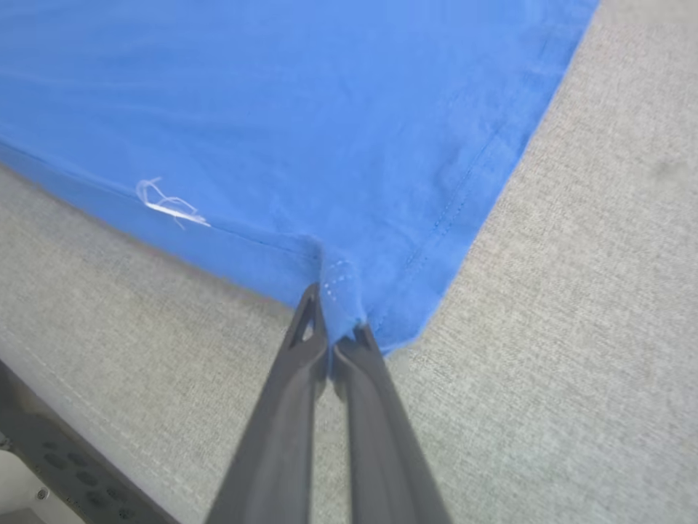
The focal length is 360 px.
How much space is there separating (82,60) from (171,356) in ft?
0.606

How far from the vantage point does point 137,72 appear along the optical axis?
19.0 cm

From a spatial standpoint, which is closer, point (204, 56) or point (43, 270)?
point (43, 270)

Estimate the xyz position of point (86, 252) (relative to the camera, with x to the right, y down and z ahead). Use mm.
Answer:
(-129, -5, 165)

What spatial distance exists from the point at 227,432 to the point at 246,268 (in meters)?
0.068

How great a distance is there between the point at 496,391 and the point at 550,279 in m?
0.053

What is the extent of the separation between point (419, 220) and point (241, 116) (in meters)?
0.105

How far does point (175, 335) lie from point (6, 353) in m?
0.089

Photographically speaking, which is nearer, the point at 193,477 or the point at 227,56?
the point at 193,477

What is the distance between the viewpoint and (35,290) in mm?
162

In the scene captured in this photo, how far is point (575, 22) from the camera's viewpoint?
0.757 ft

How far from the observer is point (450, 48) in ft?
0.683

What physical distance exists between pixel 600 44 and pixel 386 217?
185mm

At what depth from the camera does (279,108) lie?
183 millimetres

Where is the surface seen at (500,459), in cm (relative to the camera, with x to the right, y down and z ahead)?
(5.5, 7.2, 13.5)

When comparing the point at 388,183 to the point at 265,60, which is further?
the point at 265,60

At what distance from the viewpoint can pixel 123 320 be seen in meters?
0.156

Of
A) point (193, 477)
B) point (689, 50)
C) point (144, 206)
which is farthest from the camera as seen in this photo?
point (689, 50)

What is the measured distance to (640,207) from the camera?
0.175 metres

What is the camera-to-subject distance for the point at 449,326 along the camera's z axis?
0.498 feet

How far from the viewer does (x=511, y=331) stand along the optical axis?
15.1 centimetres

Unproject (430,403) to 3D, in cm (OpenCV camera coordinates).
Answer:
(3.1, 5.5, 14.2)

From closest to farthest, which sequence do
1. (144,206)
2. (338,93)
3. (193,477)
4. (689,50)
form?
(193,477) → (144,206) → (338,93) → (689,50)
